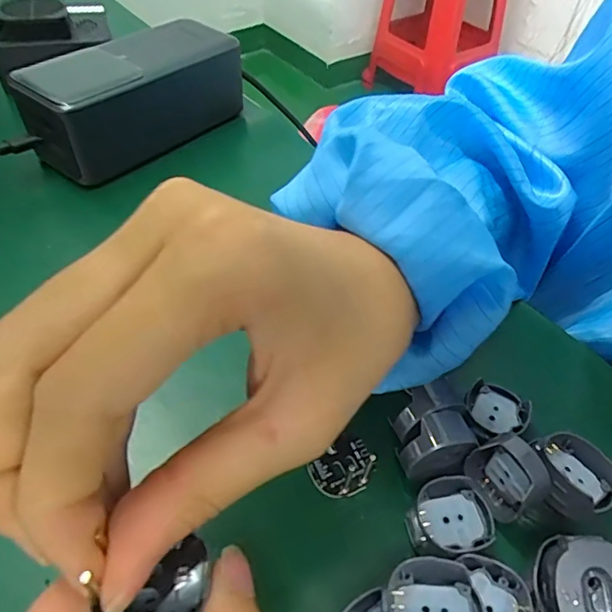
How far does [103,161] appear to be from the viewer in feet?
0.961

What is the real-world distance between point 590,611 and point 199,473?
0.398 ft

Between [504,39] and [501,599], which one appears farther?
[504,39]

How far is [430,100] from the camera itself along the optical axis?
0.233 metres

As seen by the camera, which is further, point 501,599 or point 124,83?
point 124,83

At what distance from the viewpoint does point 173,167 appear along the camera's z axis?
1.075 ft

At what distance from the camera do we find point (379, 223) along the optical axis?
0.147 meters

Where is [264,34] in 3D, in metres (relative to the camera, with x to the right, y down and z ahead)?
(-0.167, -1.102, 2.079)

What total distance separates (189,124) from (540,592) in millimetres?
305

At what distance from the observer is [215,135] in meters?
0.343

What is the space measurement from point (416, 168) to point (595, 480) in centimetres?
12.4

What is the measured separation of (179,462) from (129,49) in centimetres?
27.5

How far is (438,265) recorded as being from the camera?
14.3cm

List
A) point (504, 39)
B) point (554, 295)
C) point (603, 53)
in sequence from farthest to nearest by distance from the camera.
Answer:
1. point (504, 39)
2. point (554, 295)
3. point (603, 53)

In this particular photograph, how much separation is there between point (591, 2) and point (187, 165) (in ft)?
6.515

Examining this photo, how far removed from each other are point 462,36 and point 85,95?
1.712 metres

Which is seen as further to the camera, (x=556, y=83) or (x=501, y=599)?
(x=556, y=83)

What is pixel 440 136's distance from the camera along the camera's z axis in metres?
0.242

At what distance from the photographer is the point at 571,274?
0.252 m

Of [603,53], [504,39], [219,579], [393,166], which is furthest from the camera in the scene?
[504,39]

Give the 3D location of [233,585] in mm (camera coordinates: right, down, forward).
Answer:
(-16, 64, 117)

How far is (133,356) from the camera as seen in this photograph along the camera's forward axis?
95 millimetres

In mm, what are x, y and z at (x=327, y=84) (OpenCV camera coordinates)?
(84, -855, 1960)
